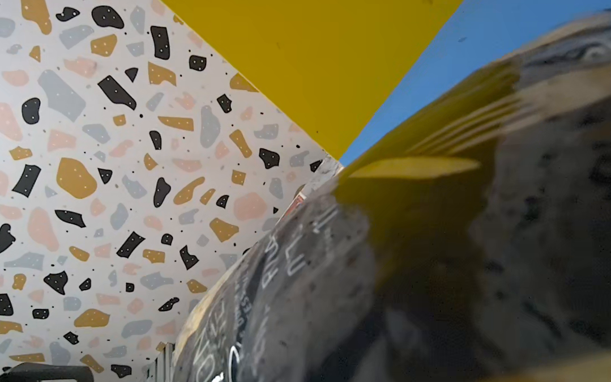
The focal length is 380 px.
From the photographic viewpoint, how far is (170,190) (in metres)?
0.66

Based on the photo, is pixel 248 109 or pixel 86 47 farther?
pixel 248 109

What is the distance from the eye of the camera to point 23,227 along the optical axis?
1.949 feet

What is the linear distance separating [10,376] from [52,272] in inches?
14.62

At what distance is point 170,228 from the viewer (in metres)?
0.67

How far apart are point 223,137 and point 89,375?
0.43m

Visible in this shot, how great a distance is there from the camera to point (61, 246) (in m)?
0.62

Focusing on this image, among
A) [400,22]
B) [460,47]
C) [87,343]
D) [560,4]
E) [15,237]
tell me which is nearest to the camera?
[560,4]

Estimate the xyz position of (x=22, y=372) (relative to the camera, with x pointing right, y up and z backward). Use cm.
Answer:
(-25.1, -15.0, -30.5)

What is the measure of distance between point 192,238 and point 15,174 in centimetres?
29.4

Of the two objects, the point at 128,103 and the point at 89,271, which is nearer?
the point at 128,103

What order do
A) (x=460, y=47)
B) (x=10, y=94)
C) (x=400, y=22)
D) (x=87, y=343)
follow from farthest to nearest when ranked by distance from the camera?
1. (x=87, y=343)
2. (x=10, y=94)
3. (x=400, y=22)
4. (x=460, y=47)

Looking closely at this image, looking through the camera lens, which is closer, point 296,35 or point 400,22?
point 296,35

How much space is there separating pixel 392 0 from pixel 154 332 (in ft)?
2.25

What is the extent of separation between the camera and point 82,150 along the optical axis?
0.59 meters

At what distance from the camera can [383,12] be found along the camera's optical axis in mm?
290

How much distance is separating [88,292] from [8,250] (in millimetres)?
143

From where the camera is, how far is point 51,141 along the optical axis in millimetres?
578

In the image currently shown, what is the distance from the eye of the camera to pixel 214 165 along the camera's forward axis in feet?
2.19

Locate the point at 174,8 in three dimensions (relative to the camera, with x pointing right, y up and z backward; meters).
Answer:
(-0.083, 0.105, -0.244)

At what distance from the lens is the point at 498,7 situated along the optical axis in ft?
0.88

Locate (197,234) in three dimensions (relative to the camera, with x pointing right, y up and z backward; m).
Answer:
(-0.203, -0.079, -0.692)

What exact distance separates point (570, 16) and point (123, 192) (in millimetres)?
617
